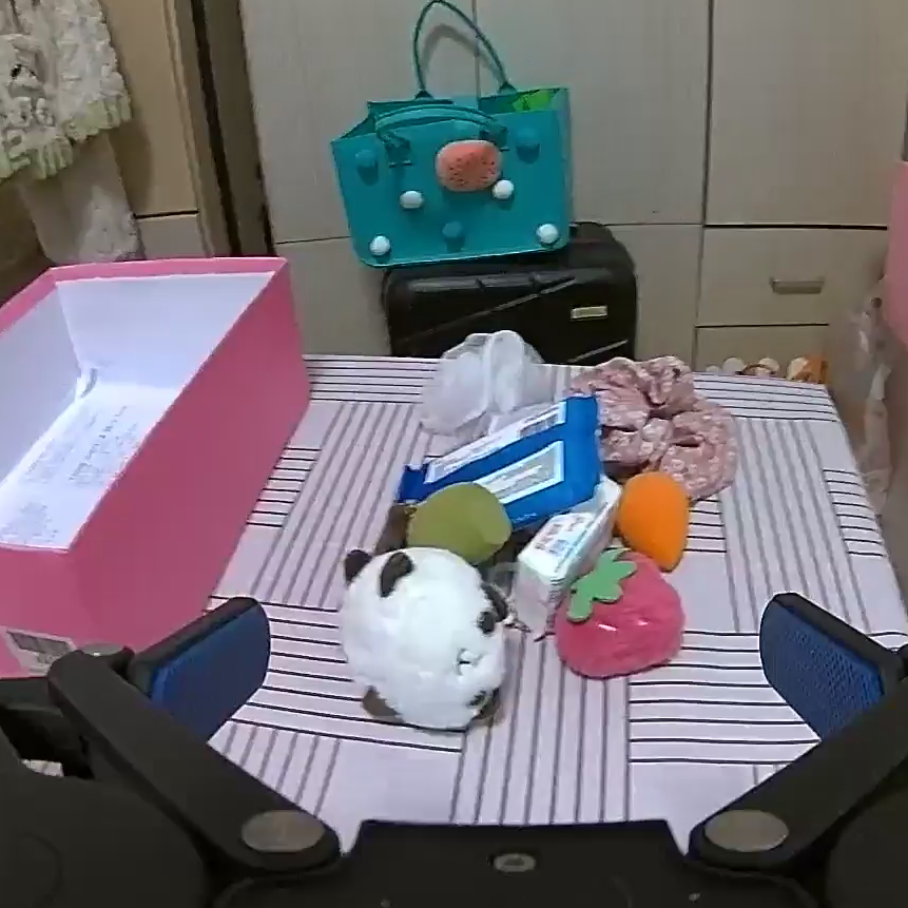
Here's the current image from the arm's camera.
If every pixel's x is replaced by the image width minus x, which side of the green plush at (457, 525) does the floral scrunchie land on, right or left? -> Left
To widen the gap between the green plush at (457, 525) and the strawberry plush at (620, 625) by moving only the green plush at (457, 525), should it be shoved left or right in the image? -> Left
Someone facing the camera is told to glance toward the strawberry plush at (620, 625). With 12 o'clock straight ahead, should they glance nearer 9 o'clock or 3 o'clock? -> 9 o'clock
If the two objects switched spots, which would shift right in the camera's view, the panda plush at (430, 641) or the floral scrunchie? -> The panda plush
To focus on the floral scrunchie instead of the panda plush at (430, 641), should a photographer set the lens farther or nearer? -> Farther
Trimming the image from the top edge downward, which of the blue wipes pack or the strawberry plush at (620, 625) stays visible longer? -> The strawberry plush
